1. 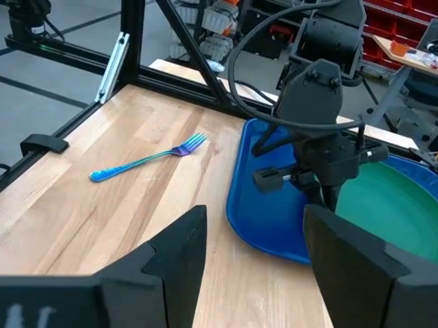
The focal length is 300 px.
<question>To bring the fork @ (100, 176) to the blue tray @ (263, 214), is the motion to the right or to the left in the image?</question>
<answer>right</answer>
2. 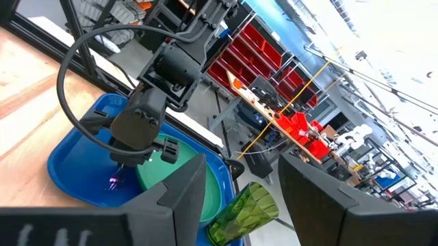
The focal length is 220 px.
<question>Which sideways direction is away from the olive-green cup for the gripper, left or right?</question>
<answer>left</answer>
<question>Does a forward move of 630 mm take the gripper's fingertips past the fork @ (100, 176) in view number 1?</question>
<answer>yes</answer>
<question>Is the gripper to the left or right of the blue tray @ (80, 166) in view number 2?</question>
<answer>right</answer>
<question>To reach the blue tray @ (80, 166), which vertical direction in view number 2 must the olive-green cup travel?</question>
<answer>up</answer>
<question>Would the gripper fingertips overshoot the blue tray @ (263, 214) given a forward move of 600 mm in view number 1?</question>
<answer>yes</answer>
